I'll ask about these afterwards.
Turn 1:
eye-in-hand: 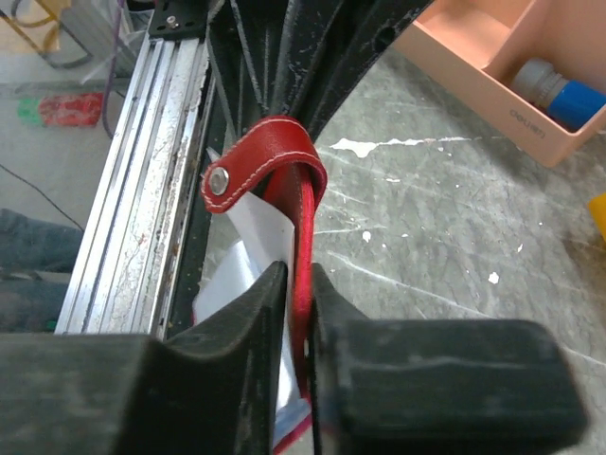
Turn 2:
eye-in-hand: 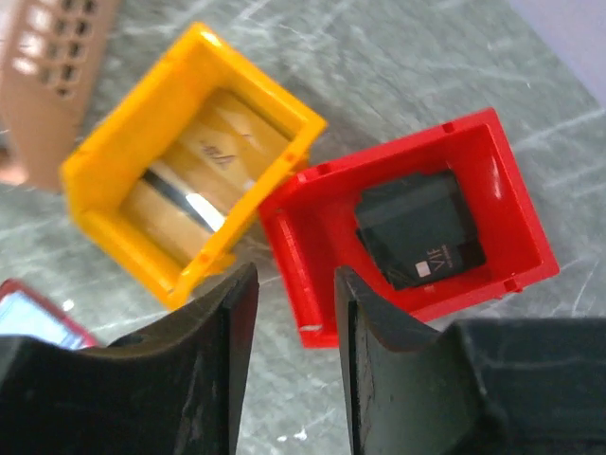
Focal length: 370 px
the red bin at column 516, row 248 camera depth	26 cm
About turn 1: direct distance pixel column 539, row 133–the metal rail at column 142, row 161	34 cm
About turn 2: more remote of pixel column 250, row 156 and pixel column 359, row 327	pixel column 250, row 156
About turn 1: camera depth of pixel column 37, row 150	148 cm
